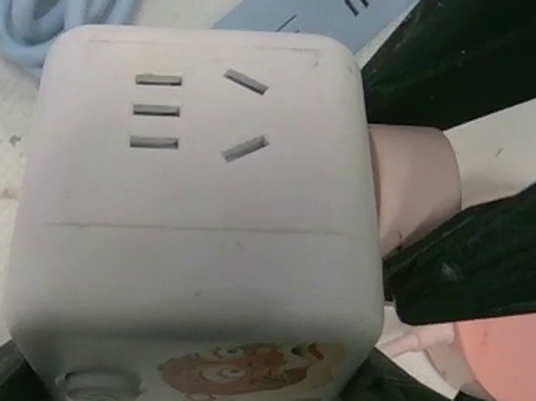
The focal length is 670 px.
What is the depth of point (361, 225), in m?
0.099
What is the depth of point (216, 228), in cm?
9.6
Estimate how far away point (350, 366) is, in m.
0.105
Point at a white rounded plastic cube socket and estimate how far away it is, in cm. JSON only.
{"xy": [192, 301], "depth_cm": 9.3}
